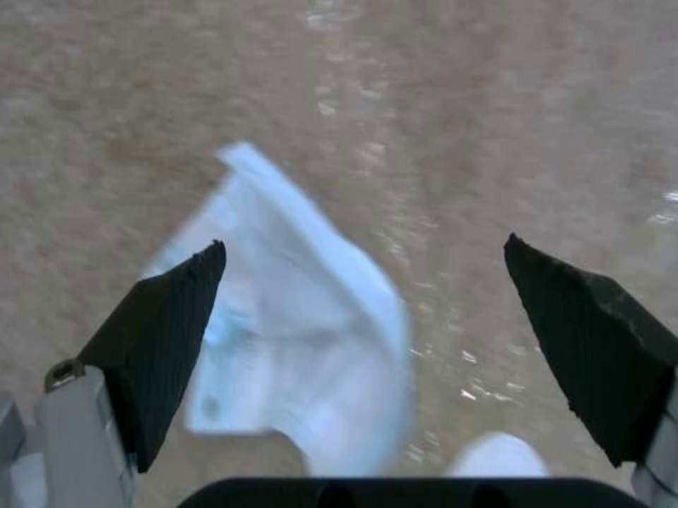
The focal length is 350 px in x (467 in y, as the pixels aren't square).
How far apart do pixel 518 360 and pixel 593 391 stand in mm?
150

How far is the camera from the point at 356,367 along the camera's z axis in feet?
0.603

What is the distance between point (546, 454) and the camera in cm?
23.6

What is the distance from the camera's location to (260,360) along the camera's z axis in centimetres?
17.3

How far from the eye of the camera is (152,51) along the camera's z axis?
5.88 inches

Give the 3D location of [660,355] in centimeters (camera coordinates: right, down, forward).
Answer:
(6.7, 1.6, 7.1)

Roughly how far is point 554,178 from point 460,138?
7.3 centimetres

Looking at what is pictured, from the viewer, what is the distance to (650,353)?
72 mm

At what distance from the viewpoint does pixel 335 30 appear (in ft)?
0.562

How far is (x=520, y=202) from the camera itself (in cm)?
21.5

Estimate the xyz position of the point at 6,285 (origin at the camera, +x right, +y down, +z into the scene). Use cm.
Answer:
(-13.6, 0.9, 14.0)

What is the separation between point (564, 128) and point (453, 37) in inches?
3.62

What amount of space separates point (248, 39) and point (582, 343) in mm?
158

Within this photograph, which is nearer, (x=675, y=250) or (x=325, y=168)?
(x=325, y=168)

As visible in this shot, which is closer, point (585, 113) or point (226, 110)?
point (226, 110)

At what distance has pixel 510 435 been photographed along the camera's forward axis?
22.6 centimetres

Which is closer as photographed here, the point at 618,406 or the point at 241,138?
the point at 618,406
